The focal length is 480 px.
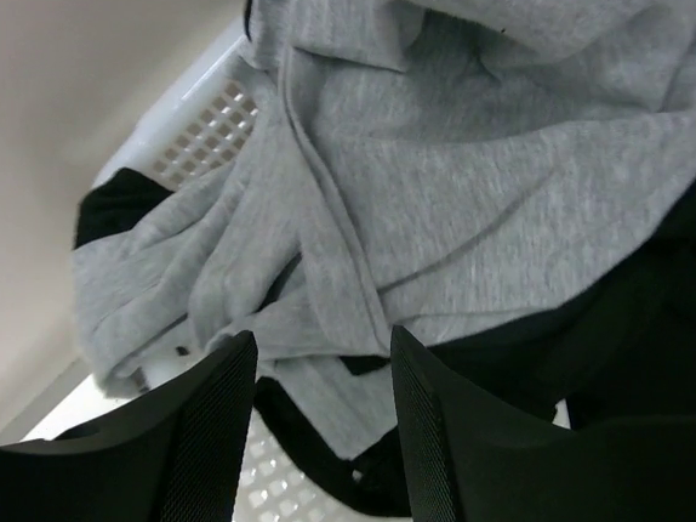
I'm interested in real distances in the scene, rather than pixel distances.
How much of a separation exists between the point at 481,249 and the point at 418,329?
1.62 inches

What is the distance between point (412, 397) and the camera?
10.3cm

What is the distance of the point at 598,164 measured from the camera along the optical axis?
0.542 ft

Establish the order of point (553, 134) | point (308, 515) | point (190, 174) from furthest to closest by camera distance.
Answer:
point (190, 174) → point (308, 515) → point (553, 134)

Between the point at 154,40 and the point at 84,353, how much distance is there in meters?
0.16

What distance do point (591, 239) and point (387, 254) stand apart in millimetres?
73

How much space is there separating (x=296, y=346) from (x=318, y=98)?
10.6 centimetres

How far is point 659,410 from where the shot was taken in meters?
0.19

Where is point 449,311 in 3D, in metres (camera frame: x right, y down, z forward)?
(0.040, 0.020, 0.190)

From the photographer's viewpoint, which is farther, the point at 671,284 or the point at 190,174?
the point at 190,174

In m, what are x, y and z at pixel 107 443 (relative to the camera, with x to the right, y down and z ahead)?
(-0.034, 0.026, 0.065)

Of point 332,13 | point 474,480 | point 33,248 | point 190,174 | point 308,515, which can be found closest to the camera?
point 474,480

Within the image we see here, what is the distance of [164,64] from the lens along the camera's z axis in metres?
0.25

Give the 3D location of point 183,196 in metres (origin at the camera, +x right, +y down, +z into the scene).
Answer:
(-0.087, -0.034, 0.251)

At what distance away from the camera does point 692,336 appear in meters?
0.19

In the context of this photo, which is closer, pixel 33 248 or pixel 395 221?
pixel 395 221

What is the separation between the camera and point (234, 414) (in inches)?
4.56

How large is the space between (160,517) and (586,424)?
19.0cm

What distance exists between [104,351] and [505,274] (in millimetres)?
186

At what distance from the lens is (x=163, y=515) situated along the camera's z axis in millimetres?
70

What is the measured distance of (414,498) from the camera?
10.5 centimetres

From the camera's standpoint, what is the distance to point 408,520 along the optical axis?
0.835ft

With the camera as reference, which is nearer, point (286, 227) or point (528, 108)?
point (528, 108)
